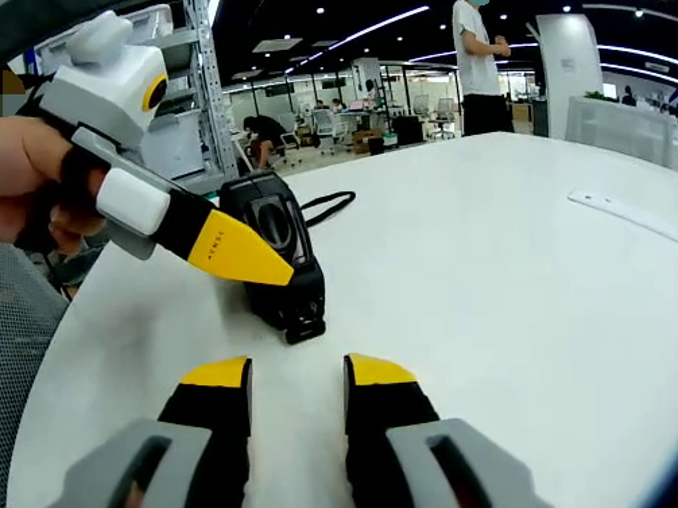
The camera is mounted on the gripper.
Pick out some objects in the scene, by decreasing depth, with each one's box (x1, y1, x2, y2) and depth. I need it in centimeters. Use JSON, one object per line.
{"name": "white office chair", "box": [412, 94, 429, 119], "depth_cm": 512.2}
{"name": "white office chair", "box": [434, 98, 456, 139], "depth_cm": 496.7}
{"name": "white office chair", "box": [313, 109, 342, 154], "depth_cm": 493.1}
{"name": "cardboard box", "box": [512, 104, 531, 123], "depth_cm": 396.9}
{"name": "white plastic bin", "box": [140, 109, 204, 179], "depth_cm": 102.6}
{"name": "white plastic bin", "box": [124, 4, 174, 44], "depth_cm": 83.8}
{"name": "black handheld device", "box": [220, 172, 326, 344], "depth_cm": 15.8}

